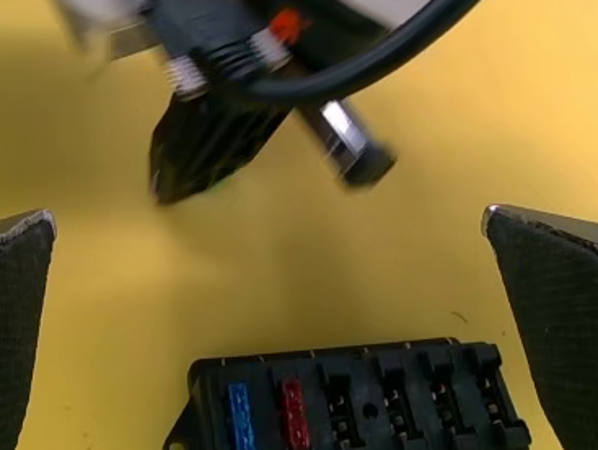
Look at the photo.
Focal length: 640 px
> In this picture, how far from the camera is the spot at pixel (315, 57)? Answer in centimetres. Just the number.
17.5
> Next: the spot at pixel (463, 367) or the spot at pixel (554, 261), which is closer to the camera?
spot at pixel (554, 261)
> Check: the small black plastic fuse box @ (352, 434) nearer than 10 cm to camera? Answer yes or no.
no
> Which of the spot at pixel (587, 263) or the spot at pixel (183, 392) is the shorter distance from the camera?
spot at pixel (587, 263)
